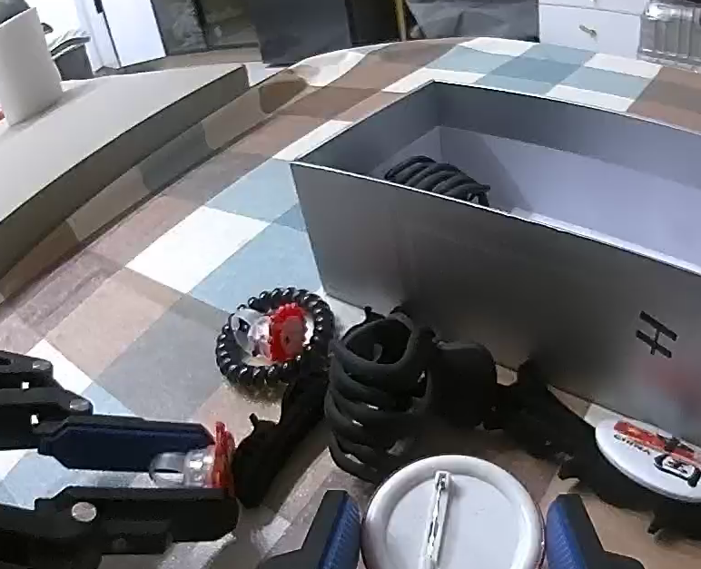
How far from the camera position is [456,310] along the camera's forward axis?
0.186 m

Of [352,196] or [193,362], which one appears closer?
[352,196]

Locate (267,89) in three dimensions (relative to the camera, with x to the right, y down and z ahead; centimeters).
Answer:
(-7.6, -16.9, 46.2)

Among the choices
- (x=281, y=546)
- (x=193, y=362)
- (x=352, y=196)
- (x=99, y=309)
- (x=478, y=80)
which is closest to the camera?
(x=281, y=546)

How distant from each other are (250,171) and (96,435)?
240 millimetres

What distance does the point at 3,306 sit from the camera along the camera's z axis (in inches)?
12.12

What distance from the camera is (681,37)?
1070 mm

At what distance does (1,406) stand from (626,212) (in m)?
0.252

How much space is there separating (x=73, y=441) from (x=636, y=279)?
0.566 ft

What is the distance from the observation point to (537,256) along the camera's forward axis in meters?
0.150

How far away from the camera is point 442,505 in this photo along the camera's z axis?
0.385 feet

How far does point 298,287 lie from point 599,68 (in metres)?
0.354

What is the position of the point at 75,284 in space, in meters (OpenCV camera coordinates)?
(-0.166, -0.005, 0.308)

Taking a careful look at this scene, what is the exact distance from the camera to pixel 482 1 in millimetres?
1726

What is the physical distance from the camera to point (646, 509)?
13.2cm

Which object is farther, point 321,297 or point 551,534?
point 321,297

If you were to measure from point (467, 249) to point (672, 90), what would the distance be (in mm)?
344

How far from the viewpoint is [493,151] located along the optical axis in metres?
0.249

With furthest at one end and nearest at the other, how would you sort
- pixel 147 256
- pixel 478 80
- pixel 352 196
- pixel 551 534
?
1. pixel 478 80
2. pixel 147 256
3. pixel 352 196
4. pixel 551 534

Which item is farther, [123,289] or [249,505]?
[123,289]

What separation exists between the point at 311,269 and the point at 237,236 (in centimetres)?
6.2

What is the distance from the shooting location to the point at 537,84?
1.348ft

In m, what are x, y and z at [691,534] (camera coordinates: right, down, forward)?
(0.095, 0.070, 0.125)
